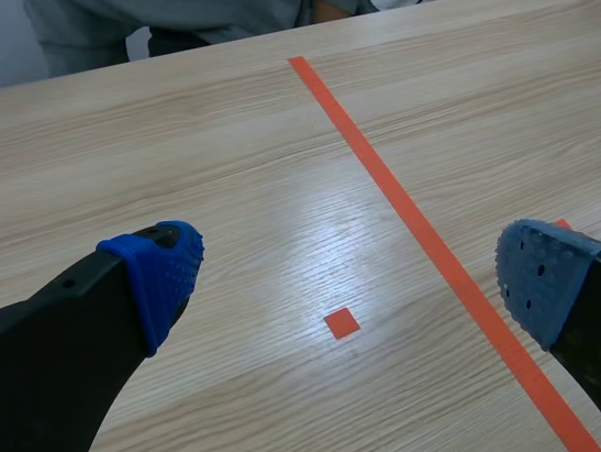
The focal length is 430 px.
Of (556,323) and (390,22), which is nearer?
(556,323)

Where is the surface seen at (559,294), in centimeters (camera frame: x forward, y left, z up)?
(9.2, -5.7, -1.5)

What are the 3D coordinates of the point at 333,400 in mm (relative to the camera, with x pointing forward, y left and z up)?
(282, -22, -114)

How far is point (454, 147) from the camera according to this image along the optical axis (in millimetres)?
427

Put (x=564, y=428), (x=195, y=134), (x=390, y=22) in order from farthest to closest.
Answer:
1. (x=390, y=22)
2. (x=195, y=134)
3. (x=564, y=428)

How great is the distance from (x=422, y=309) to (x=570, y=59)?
1.387 ft

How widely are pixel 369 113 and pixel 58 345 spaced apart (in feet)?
1.385

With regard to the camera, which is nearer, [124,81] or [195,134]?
[195,134]

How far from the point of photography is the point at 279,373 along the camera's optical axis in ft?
0.960

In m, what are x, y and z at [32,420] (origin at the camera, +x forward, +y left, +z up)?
(0.070, 0.043, -0.031)

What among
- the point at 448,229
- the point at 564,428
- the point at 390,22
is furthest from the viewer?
the point at 390,22

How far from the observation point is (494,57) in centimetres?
52.5

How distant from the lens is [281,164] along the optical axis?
0.411 meters

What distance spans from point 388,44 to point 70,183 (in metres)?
0.398

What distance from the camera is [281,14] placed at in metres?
0.698

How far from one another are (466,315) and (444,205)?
0.107 m

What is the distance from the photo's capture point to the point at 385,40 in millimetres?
544

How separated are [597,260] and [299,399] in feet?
0.769

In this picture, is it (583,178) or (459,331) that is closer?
(459,331)

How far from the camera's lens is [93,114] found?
1.482 ft

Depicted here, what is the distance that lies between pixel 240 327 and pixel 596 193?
34.6cm

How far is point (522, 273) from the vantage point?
10.5 cm

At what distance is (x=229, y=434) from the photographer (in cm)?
27.0
